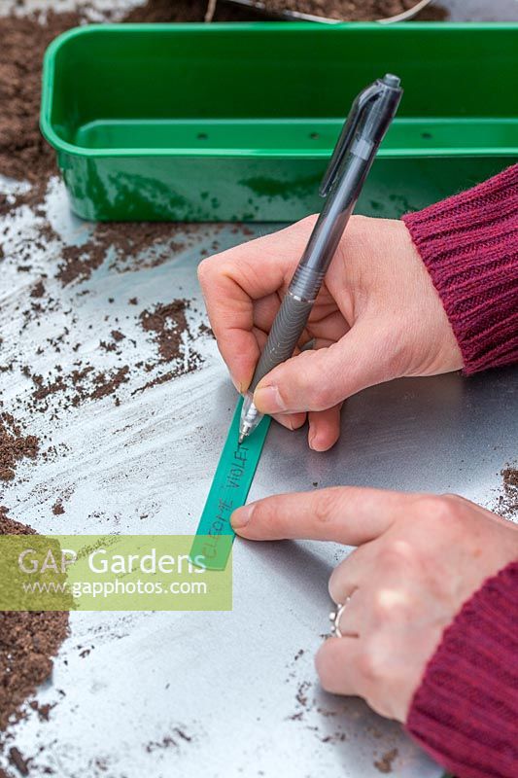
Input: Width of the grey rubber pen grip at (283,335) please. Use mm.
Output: roughly 10 mm
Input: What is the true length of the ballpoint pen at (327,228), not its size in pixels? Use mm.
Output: roughly 132 mm
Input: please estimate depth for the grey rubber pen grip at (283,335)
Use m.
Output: roughly 0.427 m
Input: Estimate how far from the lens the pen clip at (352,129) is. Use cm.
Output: roughly 39.4 cm
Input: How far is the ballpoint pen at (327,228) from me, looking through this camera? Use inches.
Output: roughly 16.1 in
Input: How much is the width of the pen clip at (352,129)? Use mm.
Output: roughly 4 mm
